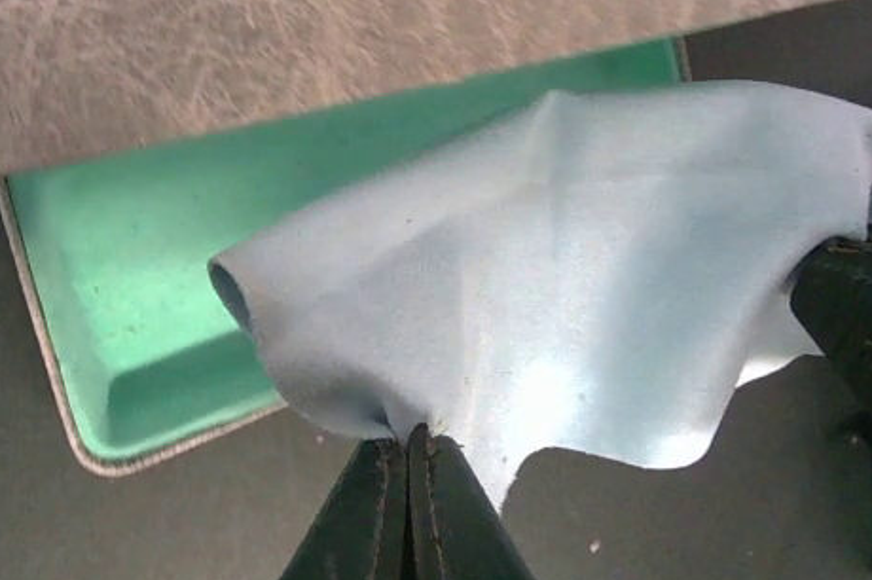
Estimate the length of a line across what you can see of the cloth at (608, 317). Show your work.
True size: about 7.0 cm
Edges: (514, 114), (677, 465)
Size in the image = sqrt((677 - 514)^2 + (465 - 114)^2) = 387 px
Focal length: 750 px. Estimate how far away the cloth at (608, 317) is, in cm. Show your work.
Depth = focal length * true size / size in the image = 750 * 7.0 / 387 = 13.6 cm
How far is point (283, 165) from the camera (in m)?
0.162
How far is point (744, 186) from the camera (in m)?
0.126
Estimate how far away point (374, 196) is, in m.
0.100
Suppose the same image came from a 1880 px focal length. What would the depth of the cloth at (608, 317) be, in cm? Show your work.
Depth = focal length * true size / size in the image = 1880 * 7.0 / 387 = 34.0 cm
